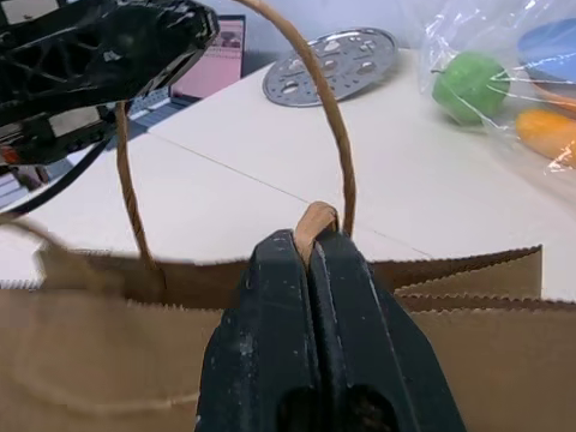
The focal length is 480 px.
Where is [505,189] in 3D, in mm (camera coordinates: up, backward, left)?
(23, -410, -183)

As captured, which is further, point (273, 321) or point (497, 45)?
point (497, 45)

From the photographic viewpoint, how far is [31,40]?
124 millimetres

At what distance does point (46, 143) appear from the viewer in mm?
143

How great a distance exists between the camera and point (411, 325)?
70 millimetres

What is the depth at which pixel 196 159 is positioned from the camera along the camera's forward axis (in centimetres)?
59.9

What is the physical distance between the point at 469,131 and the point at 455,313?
423 millimetres

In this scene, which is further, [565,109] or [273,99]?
[273,99]

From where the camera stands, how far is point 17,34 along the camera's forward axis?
12.7 centimetres

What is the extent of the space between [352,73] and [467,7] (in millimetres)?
167

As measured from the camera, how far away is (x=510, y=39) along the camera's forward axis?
0.496 metres

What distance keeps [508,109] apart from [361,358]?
470 mm

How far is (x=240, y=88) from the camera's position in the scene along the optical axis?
751 millimetres

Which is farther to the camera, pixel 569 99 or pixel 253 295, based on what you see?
pixel 569 99

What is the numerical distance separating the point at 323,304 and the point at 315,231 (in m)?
0.023

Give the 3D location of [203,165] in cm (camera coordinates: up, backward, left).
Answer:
(6.4, -58.3, 10.6)

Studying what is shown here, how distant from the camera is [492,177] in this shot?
0.427 meters

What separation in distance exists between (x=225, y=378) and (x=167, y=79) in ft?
0.264

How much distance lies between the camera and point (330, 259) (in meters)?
0.081

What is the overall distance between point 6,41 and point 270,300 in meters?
0.115

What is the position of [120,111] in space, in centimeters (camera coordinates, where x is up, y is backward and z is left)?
(3.1, -13.6, 5.0)

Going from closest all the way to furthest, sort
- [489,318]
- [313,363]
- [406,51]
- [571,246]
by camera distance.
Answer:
[313,363] < [489,318] < [571,246] < [406,51]

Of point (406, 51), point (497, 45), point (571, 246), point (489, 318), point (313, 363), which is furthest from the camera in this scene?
point (406, 51)
